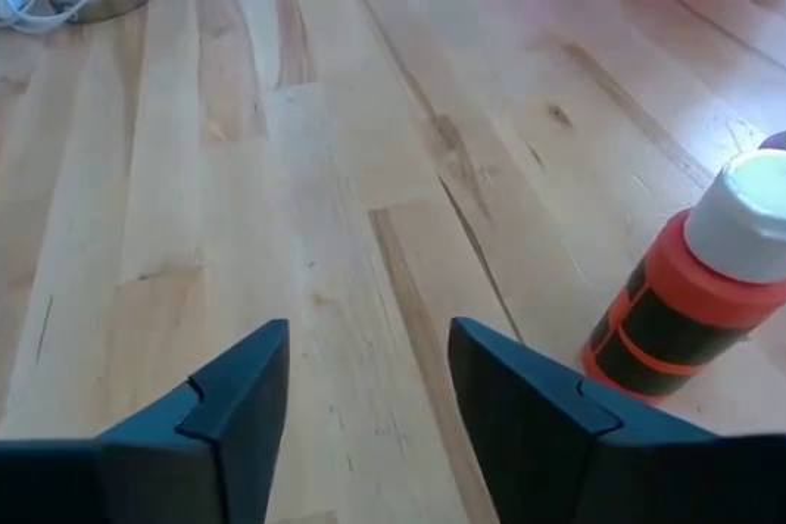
> From the tips of the fingers, how far forward along the approach axis is the white cap? Round it.
1 centimetre
> Figure out the three-component gripper-frame offset to the bottle at pixel (721, 271). Round it.
9 centimetres to the right, 1 centimetre up, 2 centimetres forward
> For the white cap, what's the left/right correction for the gripper? Round it.
8 centimetres to the right
> Which way in the onboard image, up or down, gets the tool pointing at the white cap?
Up
